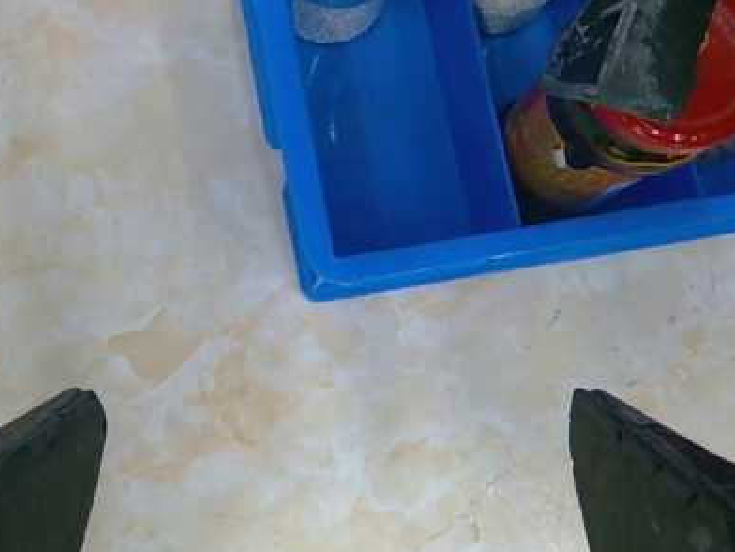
(1) What's the camera's distance to the surface at (76, 150)? [cm] Roughly is fine. Answer in JSON.
Solution: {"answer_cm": 37}
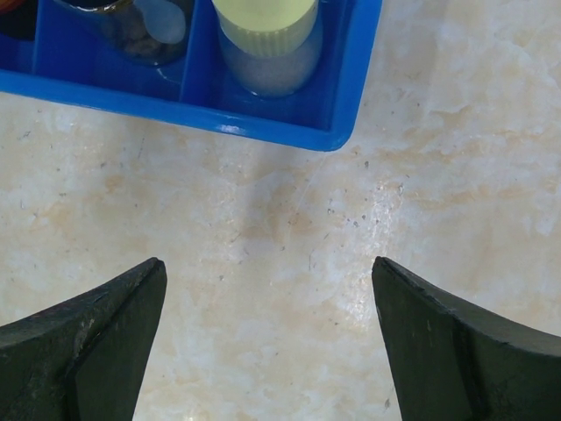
(2) What's the camera's distance to the surface at (159, 356)? [cm] Roughly is fine. Answer in JSON.
Solution: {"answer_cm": 29}
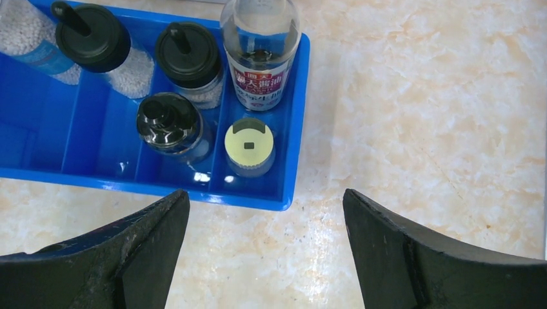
(3) What's the camera's distance to the surface at (347, 122)? [cm] Roughly is fine. Answer in JSON.
Solution: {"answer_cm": 39}
